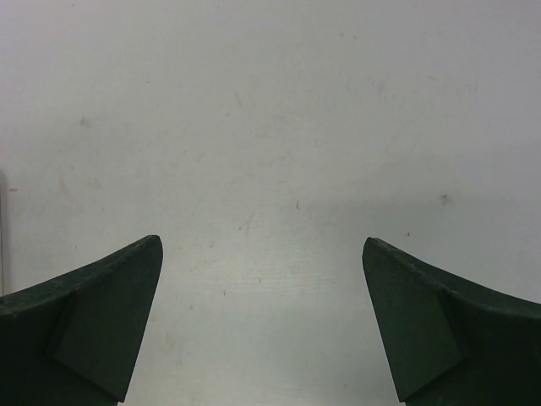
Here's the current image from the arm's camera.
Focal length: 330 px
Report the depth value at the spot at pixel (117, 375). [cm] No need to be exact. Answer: 10 centimetres.
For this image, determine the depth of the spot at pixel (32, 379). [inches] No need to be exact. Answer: 3 inches.
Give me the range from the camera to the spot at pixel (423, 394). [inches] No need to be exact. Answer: 4 inches.
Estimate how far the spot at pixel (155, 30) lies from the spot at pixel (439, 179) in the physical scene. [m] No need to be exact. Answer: 0.42 metres.
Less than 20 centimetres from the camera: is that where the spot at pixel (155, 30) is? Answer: Nope.
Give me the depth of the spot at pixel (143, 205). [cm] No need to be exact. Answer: 39 centimetres.
